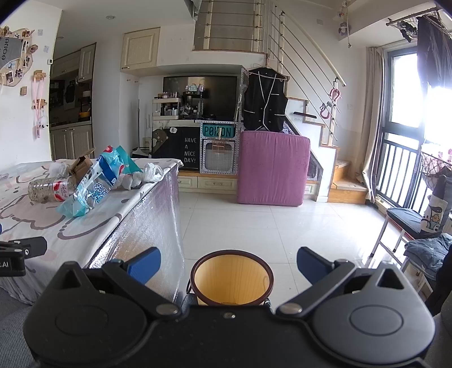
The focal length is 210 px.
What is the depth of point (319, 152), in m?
2.266
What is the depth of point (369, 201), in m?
2.446
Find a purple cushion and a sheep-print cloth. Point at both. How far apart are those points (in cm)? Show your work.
Purple cushion: pixel (273, 161), depth ≈ 212.3 cm
Sheep-print cloth: pixel (76, 238), depth ≈ 30.5 cm
Difference across the image ≈ 83.9 cm
Depth difference = 212.3 − 30.5 = 181.8 cm
Total distance = √(difference across the image² + depth difference²) = √(83.9² + 181.8²) = 200.2 cm
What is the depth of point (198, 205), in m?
2.216
